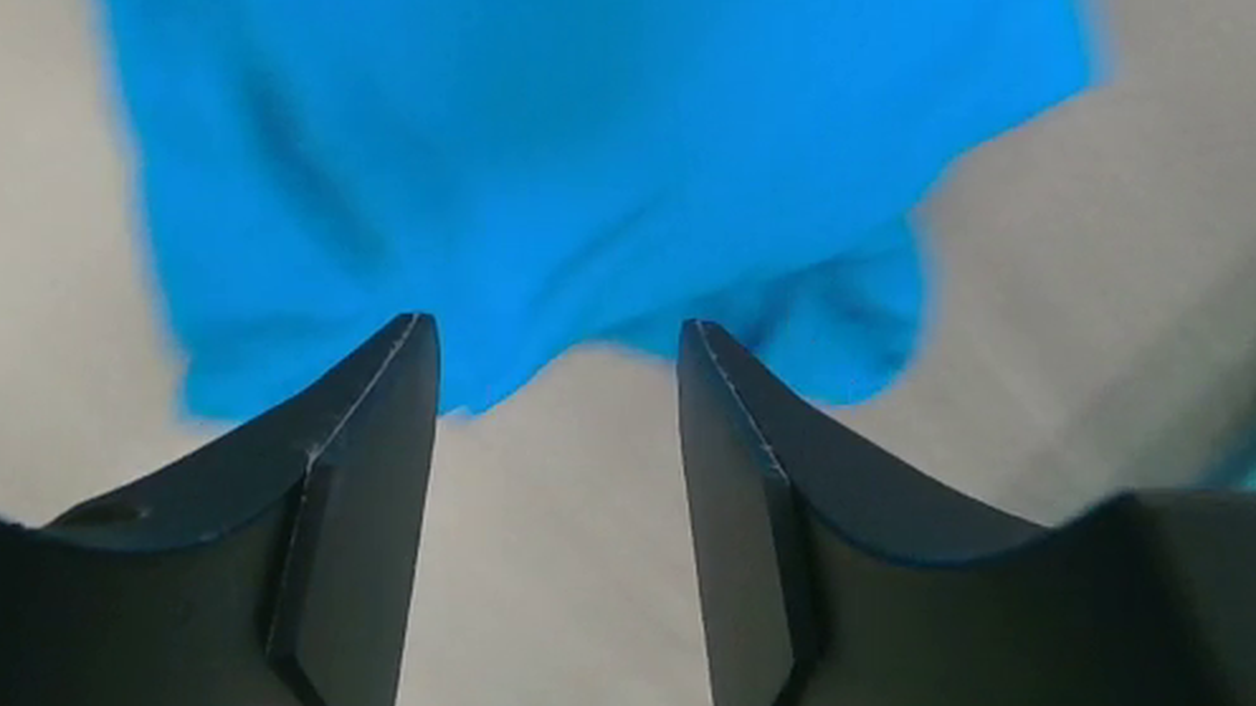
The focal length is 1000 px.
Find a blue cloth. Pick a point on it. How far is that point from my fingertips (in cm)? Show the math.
Where the fingertips would meet: at (552, 341), depth ≈ 14.9 cm
Blue cloth: at (548, 18), depth ≈ 27.6 cm
Ahead = object depth − fingertip depth = 27.6 − 14.9 = 12.7 cm
Right of the fingertips ≈ -0.4 cm
Down from the fingertips ≈ -7.4 cm
Distance = √(ahead² + right² + down²) = √(12.7² + (-0.4)² + (-7.4)²) = 14.7 cm
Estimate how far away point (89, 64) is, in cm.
26.8
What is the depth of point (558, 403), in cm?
31.0
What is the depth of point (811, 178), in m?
0.30
